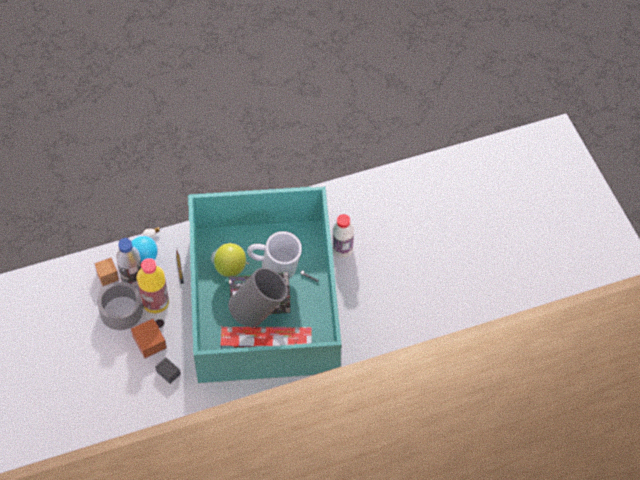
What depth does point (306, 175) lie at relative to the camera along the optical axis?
13.581 ft

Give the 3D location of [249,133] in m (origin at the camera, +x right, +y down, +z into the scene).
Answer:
(-0.217, -0.328, 4.231)

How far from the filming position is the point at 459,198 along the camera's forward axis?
312.9 cm

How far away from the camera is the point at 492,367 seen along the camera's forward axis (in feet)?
8.335

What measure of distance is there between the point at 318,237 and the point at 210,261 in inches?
9.71

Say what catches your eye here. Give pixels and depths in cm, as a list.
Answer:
- box (263, 336): 287.8 cm

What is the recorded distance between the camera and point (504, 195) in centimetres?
313.3

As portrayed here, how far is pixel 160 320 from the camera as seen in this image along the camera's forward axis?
115.95 inches

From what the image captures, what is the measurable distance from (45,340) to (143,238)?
30.3 cm

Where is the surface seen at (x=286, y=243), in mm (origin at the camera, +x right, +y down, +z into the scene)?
(-72, 8, 2944)

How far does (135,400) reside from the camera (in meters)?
2.839

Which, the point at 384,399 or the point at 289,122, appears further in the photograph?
the point at 289,122

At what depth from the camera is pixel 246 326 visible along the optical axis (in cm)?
282.1

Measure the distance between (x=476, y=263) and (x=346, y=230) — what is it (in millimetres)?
304

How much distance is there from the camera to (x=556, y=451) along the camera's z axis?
2.994 m

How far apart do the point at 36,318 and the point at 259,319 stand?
0.506 metres

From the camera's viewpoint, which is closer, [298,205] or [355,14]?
[298,205]

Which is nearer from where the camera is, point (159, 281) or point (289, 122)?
point (159, 281)
